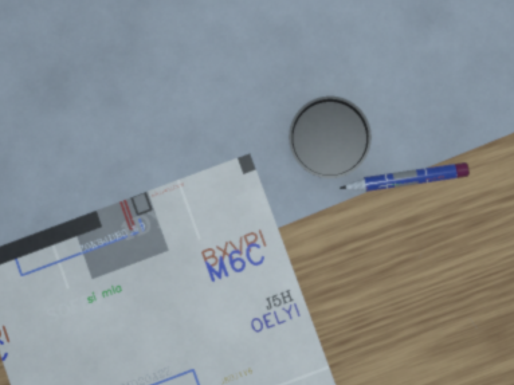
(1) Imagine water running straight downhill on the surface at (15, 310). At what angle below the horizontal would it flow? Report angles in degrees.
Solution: 0 degrees.
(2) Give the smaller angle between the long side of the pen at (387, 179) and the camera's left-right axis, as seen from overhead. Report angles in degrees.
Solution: 8 degrees.
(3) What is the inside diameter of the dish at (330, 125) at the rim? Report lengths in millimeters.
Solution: 53 mm.
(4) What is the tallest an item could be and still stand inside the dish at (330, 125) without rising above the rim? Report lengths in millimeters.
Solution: 11 mm.
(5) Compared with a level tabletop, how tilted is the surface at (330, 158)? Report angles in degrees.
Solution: 0 degrees.
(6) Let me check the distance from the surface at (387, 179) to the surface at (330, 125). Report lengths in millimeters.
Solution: 55 mm.
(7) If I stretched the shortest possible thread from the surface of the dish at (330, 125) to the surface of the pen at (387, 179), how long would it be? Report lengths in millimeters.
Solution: 6 mm.
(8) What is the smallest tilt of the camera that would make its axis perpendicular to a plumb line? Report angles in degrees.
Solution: 86 degrees.
